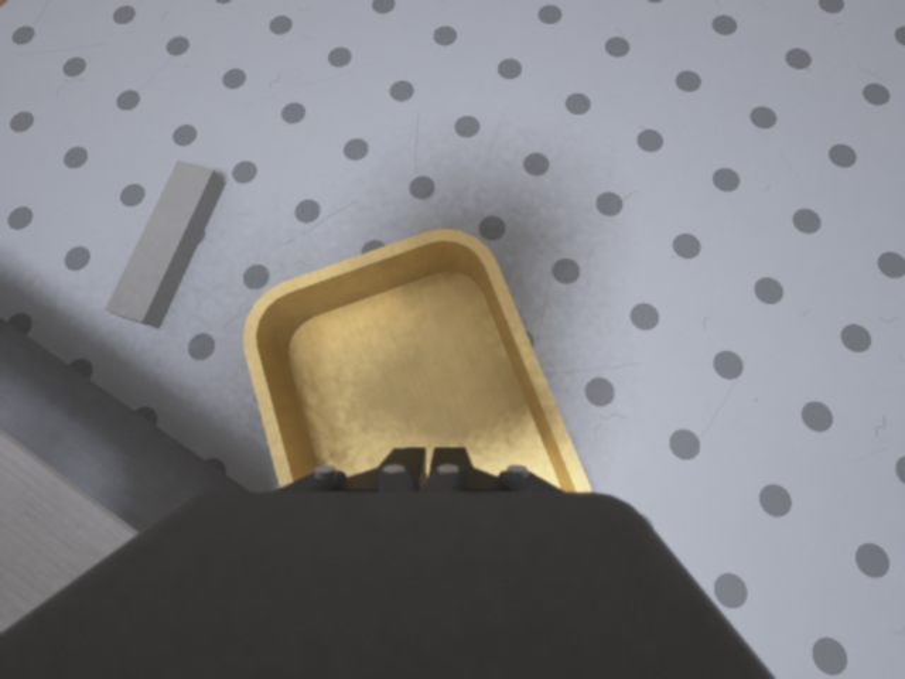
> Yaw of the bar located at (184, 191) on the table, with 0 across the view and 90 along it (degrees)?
73
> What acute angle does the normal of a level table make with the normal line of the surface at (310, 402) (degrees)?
1
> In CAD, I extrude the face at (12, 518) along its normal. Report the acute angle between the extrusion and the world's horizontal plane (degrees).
90
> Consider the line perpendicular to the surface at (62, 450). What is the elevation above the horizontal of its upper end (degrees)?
0
